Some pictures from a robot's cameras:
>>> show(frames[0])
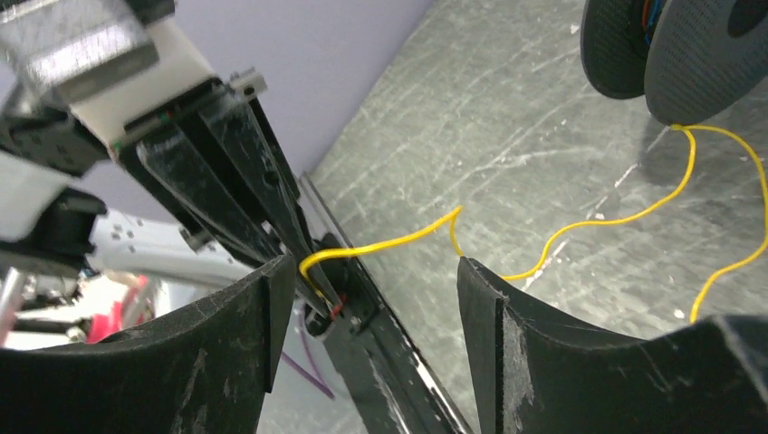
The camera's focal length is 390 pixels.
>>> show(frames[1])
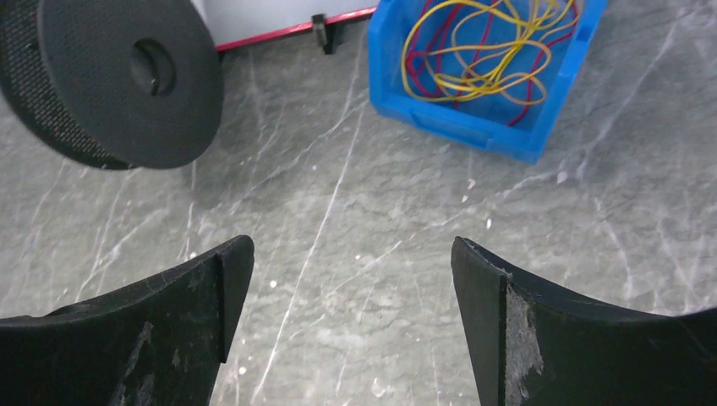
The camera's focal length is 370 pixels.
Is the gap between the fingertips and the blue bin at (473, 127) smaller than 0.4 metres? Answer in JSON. {"answer": true}
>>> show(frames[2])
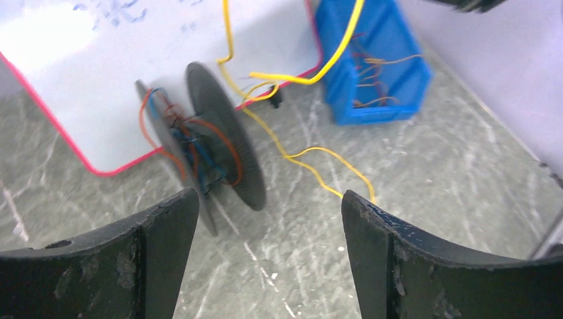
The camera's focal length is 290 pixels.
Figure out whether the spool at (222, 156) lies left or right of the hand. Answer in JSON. {"answer": "left"}
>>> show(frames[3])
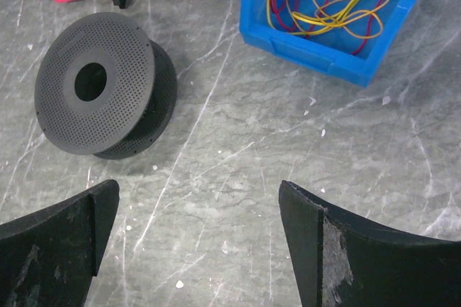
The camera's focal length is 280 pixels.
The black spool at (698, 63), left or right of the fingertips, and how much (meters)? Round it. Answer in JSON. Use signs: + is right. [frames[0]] {"right_m": 0.23}
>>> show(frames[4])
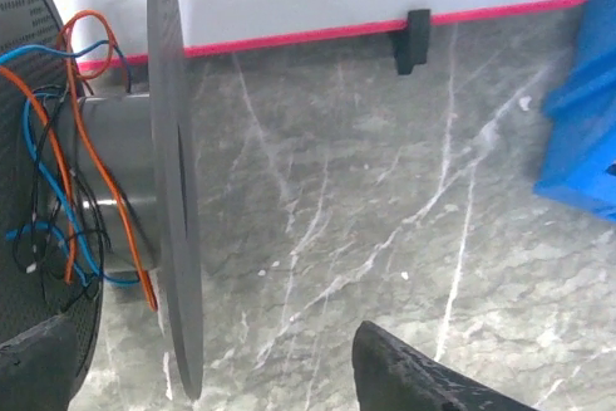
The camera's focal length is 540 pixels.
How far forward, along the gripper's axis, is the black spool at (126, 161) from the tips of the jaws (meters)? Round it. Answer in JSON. {"answer_m": 0.09}
